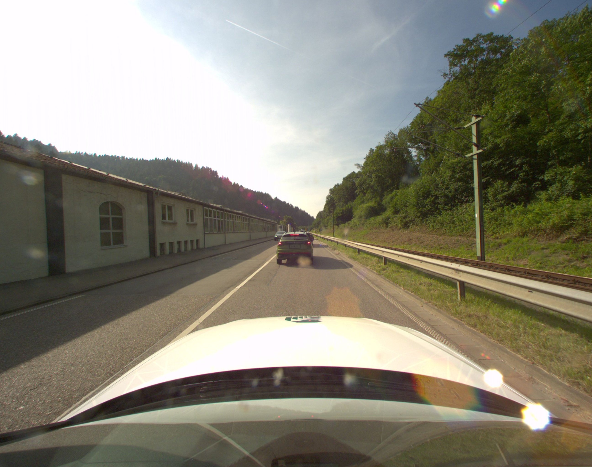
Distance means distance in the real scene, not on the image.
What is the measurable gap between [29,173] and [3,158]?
669 mm

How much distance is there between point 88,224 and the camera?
944cm

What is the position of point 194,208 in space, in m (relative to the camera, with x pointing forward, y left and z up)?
(19.05, 9.07, 1.99)

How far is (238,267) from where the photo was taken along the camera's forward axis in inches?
369

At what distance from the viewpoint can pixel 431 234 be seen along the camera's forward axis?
24.9 meters

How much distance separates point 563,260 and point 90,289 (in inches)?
773

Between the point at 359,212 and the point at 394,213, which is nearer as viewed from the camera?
the point at 394,213

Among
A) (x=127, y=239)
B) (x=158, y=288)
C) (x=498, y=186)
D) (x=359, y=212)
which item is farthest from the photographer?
(x=359, y=212)

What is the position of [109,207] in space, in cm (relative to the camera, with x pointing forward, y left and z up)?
(1071, 921, 120)

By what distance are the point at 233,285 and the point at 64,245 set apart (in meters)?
7.41

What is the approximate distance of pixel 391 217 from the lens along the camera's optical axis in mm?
36727

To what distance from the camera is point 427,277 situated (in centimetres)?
624

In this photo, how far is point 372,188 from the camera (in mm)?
74730

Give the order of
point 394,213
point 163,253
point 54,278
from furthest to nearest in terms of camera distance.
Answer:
point 394,213, point 163,253, point 54,278

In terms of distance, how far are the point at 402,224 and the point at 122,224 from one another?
31.9m

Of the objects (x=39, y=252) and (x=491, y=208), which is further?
(x=491, y=208)

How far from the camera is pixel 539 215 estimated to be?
48.3ft

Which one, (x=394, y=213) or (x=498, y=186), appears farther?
(x=394, y=213)

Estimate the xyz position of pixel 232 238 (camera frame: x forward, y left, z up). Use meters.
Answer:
(28.33, 8.67, -0.79)

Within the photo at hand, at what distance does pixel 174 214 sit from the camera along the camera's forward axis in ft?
52.3

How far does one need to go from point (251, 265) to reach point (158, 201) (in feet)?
28.6

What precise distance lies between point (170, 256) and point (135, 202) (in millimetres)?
3602

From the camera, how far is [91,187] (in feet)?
31.6
